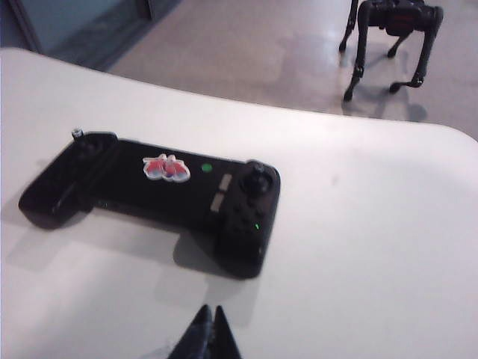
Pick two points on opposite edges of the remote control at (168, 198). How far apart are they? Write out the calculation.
Physical size: about 21.3 cm
Endpoints: (45, 167), (272, 225)
Apparent size = sqrt((272 - 45)^2 + (225 - 167)^2) = 234 px
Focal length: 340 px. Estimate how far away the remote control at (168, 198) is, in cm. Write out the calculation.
Distance from the camera = focal length * physical size / apparent size = 340 * 21.3 / 234 = 30.9 cm
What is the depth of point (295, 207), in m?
0.33
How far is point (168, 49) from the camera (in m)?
2.03
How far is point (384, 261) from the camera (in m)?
0.29
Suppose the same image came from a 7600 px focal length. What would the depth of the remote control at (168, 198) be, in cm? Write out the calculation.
Distance from the camera = focal length * physical size / apparent size = 7600 * 21.3 / 234 = 691.8 cm
